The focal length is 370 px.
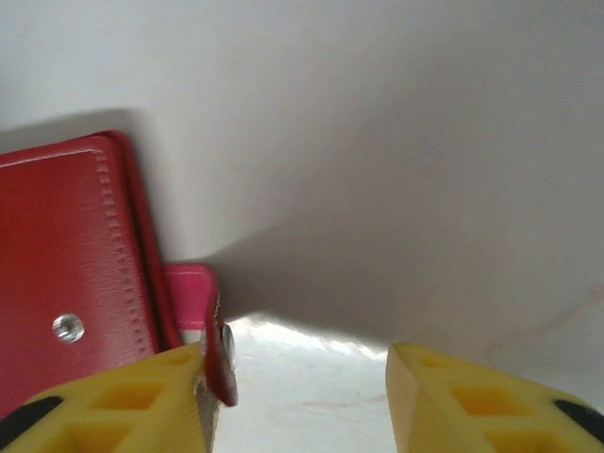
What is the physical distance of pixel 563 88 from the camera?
7.7 centimetres

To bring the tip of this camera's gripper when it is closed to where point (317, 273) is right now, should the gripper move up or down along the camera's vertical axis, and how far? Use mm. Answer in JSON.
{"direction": "up", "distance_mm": 21}

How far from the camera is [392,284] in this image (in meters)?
0.10

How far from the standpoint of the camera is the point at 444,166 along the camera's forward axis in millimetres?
87

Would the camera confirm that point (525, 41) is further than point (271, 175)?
No

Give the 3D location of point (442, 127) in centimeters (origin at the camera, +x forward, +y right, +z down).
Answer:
(8.5, 3.3, -2.3)

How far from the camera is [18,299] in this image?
11.0 centimetres

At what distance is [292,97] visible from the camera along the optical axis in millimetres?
93

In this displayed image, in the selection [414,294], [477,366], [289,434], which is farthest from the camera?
[289,434]

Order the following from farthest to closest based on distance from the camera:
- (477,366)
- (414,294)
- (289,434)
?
(289,434)
(414,294)
(477,366)

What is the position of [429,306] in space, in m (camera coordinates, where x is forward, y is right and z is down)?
(0.096, 0.034, 0.021)

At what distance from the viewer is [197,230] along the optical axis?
0.11m

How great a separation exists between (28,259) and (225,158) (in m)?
0.07

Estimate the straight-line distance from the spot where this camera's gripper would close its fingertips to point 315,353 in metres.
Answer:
0.01

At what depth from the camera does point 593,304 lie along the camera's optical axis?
0.09 m

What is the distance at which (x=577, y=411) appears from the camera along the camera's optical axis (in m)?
0.06

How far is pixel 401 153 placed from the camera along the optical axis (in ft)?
0.29

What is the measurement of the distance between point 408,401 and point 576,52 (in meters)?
0.08

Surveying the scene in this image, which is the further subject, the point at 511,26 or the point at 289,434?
the point at 289,434

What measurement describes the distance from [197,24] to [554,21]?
3.20 inches

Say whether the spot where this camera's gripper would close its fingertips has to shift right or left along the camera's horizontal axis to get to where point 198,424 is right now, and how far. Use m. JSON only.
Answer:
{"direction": "left", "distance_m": 0.023}

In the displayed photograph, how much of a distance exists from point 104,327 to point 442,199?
9.9cm

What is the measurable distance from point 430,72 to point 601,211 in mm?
49

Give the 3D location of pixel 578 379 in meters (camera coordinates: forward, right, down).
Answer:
(0.091, 0.069, 0.038)

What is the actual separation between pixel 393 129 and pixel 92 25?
88mm

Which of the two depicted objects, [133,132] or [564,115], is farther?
[133,132]

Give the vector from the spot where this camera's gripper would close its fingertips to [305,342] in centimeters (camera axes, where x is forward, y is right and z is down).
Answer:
(1.4, 0.0, 0.0)
